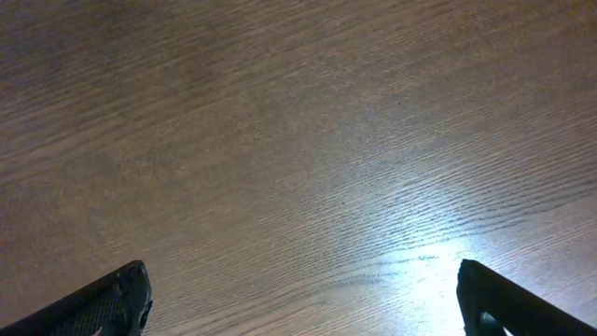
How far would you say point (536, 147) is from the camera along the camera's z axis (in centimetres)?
22.6

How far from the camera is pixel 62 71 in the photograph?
0.591 feet

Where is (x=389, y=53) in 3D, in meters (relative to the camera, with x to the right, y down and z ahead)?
(0.062, -0.075, 0.199)

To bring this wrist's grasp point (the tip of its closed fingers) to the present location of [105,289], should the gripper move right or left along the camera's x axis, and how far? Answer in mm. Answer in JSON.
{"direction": "left", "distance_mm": 46}

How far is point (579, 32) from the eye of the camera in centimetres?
21.0

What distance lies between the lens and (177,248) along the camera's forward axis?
8.39 inches

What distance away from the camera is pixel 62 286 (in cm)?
21.0

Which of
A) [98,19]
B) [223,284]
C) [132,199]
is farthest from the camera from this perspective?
[223,284]

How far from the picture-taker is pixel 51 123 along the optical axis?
0.186 metres

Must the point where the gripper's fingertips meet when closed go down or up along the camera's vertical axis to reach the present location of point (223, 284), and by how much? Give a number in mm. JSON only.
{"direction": "down", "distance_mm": 52}

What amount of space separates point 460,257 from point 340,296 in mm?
102

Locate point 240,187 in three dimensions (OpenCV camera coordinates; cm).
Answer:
(-3.8, 1.4, 20.8)

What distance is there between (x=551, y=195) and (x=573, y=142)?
0.043 m

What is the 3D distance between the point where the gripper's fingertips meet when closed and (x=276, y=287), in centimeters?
14.6

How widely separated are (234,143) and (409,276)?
171 millimetres

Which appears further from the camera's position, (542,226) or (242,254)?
(542,226)

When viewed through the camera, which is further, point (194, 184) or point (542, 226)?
point (542, 226)

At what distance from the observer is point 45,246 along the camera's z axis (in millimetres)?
203

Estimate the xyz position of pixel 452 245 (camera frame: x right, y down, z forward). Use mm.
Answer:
(124, 62, 238)

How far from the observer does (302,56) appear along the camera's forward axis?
193 mm

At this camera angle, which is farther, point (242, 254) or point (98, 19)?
point (242, 254)

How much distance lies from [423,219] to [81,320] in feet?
0.717

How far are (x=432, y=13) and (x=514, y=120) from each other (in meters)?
0.100

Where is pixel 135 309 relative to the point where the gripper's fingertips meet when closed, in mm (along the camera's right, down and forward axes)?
(-46, 6, -9)

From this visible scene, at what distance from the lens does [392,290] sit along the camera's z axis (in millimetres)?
241

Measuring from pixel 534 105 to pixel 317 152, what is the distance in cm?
16.4

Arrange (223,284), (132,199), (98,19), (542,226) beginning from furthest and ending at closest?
1. (542,226)
2. (223,284)
3. (132,199)
4. (98,19)
